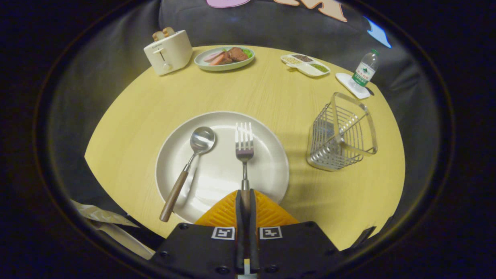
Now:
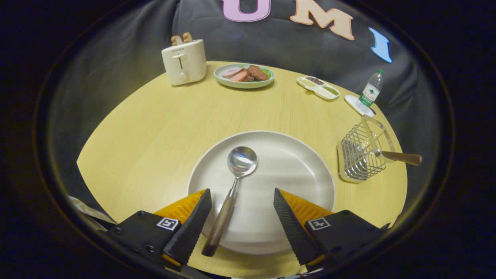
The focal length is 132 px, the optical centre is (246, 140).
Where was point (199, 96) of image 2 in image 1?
[180, 83]
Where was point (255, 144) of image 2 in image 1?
[216, 124]
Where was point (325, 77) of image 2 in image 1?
[317, 54]
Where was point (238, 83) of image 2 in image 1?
[214, 67]
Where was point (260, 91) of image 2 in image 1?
[237, 71]
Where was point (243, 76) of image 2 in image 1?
[220, 59]
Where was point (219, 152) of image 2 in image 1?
[185, 133]
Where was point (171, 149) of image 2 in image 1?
[154, 132]
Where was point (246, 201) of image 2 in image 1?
[203, 175]
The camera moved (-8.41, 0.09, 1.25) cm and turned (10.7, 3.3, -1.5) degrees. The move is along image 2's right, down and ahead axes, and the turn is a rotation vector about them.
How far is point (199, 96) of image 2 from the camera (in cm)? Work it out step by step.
Same point in image 1: (180, 83)
Lens distortion: too large to triangulate
Depth ≈ 34.6 cm
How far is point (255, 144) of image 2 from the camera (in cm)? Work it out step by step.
Same point in image 1: (216, 124)
Lens distortion: small
Corrected for the turn = (216, 124) rotated by (-10.7, -3.3, 1.5) degrees = (208, 148)
Shift in x = 208 - 255 = -47 px
Pixels from centre = 208 - 246 = -38 px
Depth = (focal length · move right - pixels from centre · move ahead) / shift = (132 · (-8.41) - (-38) · 1.25) / (-47) = (-1110.12 - (-47.5)) / (-47) = -1062.62 / (-47) = 22.6 cm
